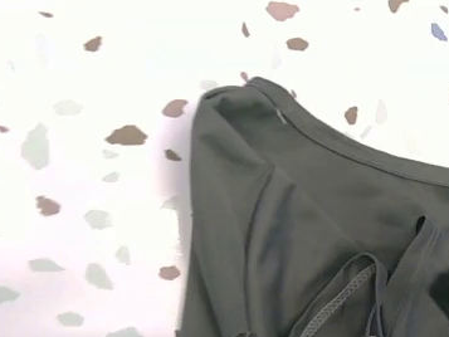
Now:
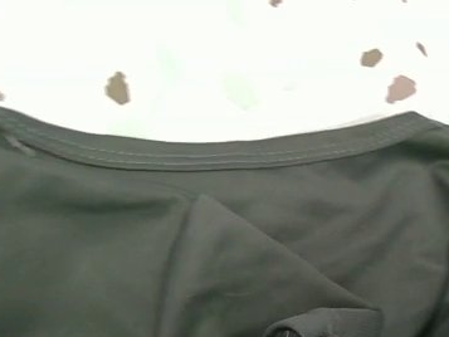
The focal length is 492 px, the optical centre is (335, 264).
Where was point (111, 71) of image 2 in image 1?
[352, 104]
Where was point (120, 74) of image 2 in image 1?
[355, 108]
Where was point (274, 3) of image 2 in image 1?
out of view
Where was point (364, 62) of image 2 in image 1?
out of view
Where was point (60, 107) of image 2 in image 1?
[319, 112]
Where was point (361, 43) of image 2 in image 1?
out of view
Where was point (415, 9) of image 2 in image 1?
out of view
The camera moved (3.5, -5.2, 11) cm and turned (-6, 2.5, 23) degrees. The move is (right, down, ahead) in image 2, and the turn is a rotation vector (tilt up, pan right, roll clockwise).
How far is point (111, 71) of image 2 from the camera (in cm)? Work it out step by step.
Same point in image 1: (352, 104)
Lens distortion: small
With the camera's turn undone = (352, 104) rotated by (6, -2.5, -23) degrees = (254, 57)
Disparity in x = 254 - 111 = 143 px
Pixels from centre = 254 - 335 = -81 px
Depth = (focal length * move right - pixels from centre * move ahead) / disparity = (492 * 3.5 - (-81) * 11) / 143 = (1722 - (-891)) / 143 = 2613 / 143 = 18.3 cm
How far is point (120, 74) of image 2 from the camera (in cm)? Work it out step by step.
Same point in image 1: (355, 108)
Lens distortion: small
With the camera's turn undone = (355, 108) rotated by (6, -2.5, -23) degrees = (259, 59)
Disparity in x = 259 - 120 = 139 px
Pixels from centre = 259 - 335 = -76 px
Depth = (focal length * move right - pixels from centre * move ahead) / disparity = (492 * 3.5 - (-76) * 11) / 139 = (1722 - (-836)) / 139 = 2558 / 139 = 18.4 cm
